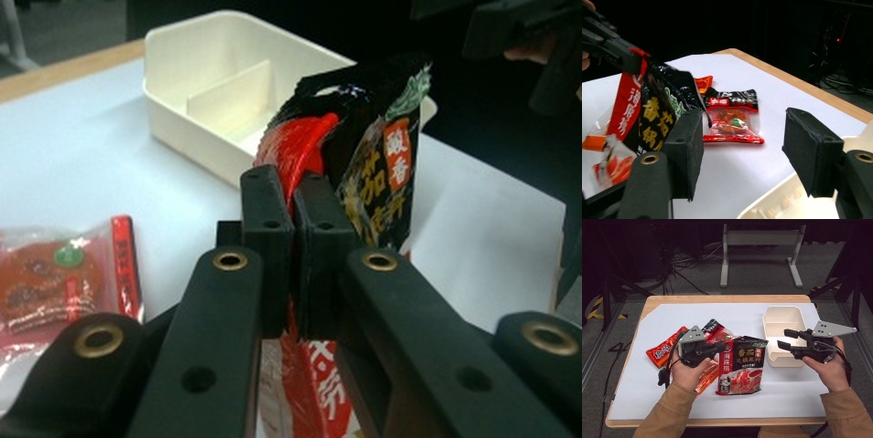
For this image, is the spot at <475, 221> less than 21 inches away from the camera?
yes
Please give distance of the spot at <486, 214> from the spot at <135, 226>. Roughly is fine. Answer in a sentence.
Measured point to point, the spot at <486, 214> and the spot at <135, 226> are 13 inches apart.
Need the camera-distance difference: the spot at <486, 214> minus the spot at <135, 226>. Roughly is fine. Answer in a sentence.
The distance from the camera to the spot at <486, 214> exceeds that to the spot at <135, 226> by 5 inches.
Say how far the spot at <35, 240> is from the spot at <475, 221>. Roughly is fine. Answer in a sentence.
The spot at <475, 221> lies at a distance from the spot at <35, 240> of about 15 inches.
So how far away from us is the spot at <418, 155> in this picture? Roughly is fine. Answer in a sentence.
In camera coordinates, the spot at <418, 155> has a depth of 18 inches.
